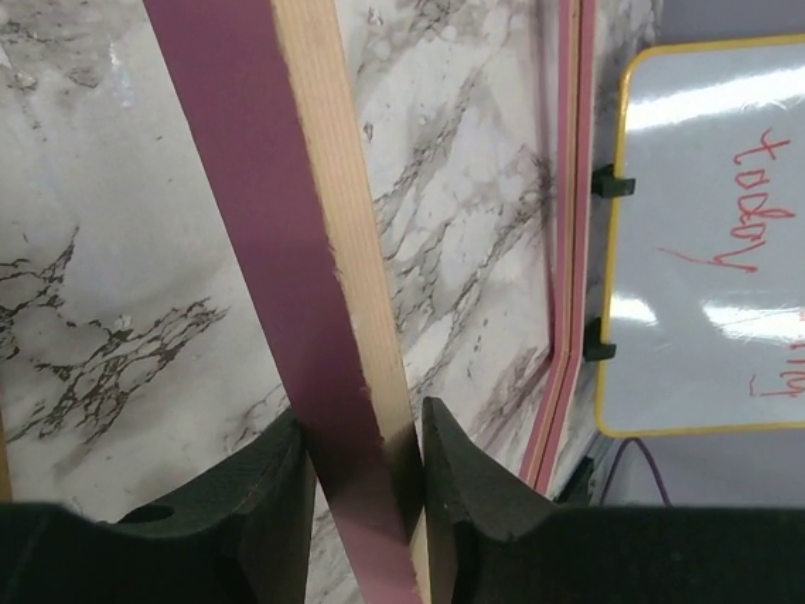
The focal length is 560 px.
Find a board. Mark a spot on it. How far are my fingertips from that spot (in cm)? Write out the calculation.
Where the fingertips would meet: at (369, 409), depth ≈ 14.9 cm
Board: at (725, 283), depth ≈ 49.1 cm
Ahead = object depth - fingertip depth = 49.1 - 14.9 = 34.2 cm
Right of the fingertips ≈ 30.1 cm
Down from the fingertips ≈ -6.8 cm
Straight-line distance = √(ahead² + right² + down²) = √(34.2² + 30.1² + (-6.8)²) = 46.1 cm
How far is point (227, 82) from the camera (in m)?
0.081
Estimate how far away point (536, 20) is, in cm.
34.1
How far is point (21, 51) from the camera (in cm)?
13.7
